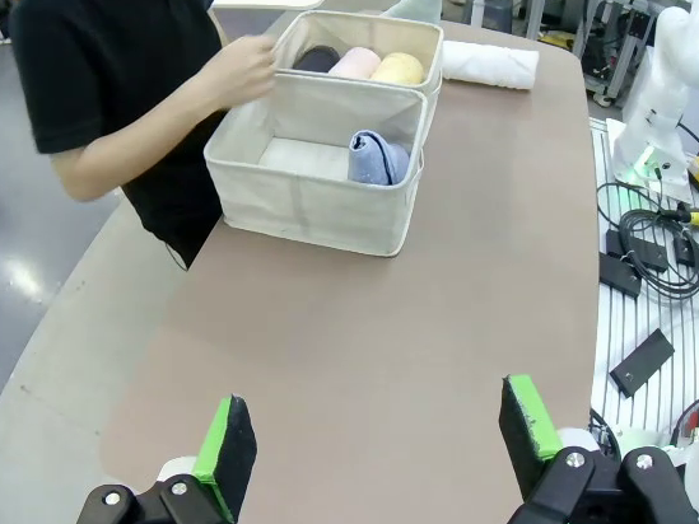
**Question:** In this picture, how far from the camera is the bins near [317, 190]? Give it in centimeters. Roughly is fine.
**Answer:** 58 centimeters

**Question:** What's the as-the-crow-flies distance from the spot at pixel [79, 239] to the bins near [317, 190]? Give it in centimeters. Roughly is fine.
**Answer:** 167 centimeters

**Question:** Which is nearer to us in this shot, the spot at pixel [50, 511] or the spot at pixel [117, 288]?
**Answer:** The spot at pixel [50, 511]

**Question:** How far from the camera would you say the spot at pixel [37, 214] is? Give it in centimeters. Roughly is fine.
**Answer:** 190 centimeters

**Question:** Quick check: how far is the spot at pixel [196, 427] from the spot at pixel [476, 346]? Give it in centimeters. Roughly is fine.
**Answer:** 38 centimeters

**Question:** Between the spot at pixel [37, 214] and the spot at pixel [50, 511], how far is it? Give it in centimeters. Roughly is fine.
**Answer:** 141 centimeters

